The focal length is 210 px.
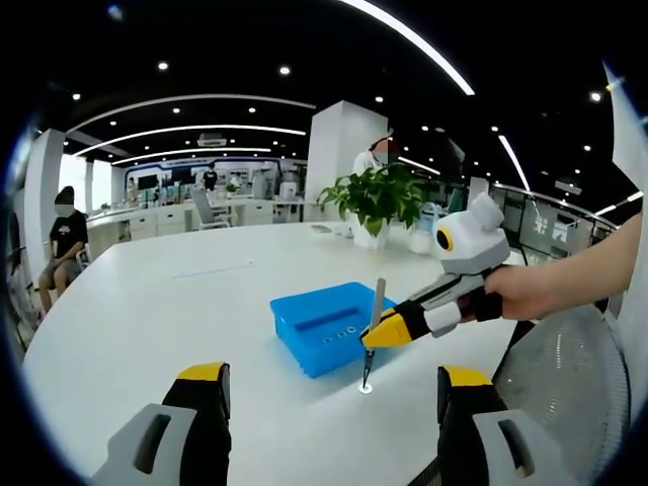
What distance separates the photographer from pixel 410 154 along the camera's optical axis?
427.3 cm

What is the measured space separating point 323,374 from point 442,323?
0.508 ft

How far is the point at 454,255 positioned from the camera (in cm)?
20.0

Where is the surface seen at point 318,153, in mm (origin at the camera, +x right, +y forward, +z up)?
(-292, 3182, 1833)

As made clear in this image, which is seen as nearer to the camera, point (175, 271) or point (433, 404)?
point (433, 404)

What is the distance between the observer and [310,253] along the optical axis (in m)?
0.695

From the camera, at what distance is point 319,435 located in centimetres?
16.0

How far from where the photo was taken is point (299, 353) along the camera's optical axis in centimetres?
23.7

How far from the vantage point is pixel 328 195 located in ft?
2.604

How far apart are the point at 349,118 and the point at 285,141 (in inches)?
98.84

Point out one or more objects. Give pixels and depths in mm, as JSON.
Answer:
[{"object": "potted plant", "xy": [375, 197], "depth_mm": 661}, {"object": "washer", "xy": [365, 387], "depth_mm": 227}, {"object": "tweezers", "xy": [377, 305], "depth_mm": 210}, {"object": "container", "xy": [324, 324], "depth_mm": 340}]

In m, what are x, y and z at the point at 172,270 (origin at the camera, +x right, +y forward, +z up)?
(-0.455, 0.467, -0.018)

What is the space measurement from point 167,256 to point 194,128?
4620mm

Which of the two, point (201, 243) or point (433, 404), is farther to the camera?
point (201, 243)

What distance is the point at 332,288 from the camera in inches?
13.92

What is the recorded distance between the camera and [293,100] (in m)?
2.842

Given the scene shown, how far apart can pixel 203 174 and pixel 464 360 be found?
5787 mm

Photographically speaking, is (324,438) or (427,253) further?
(427,253)
